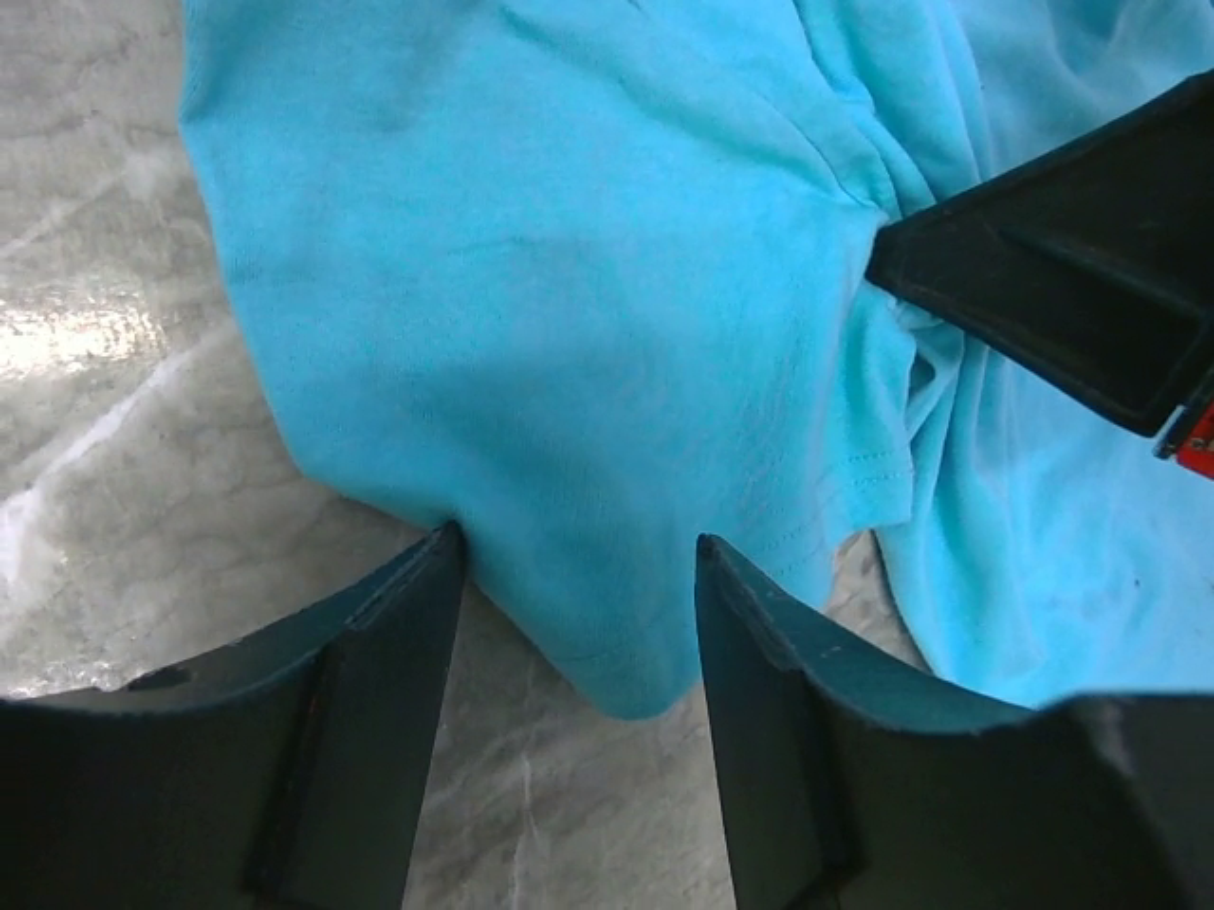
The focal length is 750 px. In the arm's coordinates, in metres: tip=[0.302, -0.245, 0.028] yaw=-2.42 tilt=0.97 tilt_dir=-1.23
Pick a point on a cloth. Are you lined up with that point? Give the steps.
Cloth: pixel (545, 245)
Where the gripper would land, going straight down: (559, 543)
Offset right in the image ≈ -0.004 m
Offset up in the image ≈ 0.062 m
Image right, in the arm's axes = (cos(yaw), sin(yaw)) = (cos(-2.42), sin(-2.42)) = (-0.751, -0.661)
Image up, in the arm's axes = (-sin(yaw), cos(yaw)) = (0.661, -0.751)
Move = offset right × image right + offset up × image up = -0.004 × (-0.751, -0.661) + 0.062 × (0.661, -0.751) = (0.044, -0.044) m
New position = tip + move = (0.302, -0.245) + (0.044, -0.044) = (0.346, -0.289) m
Length of the move = √(0.044² + (-0.044)²) = 0.062 m
Lined up (within 0.02 m)? 0.062 ≥ 0.02, so no
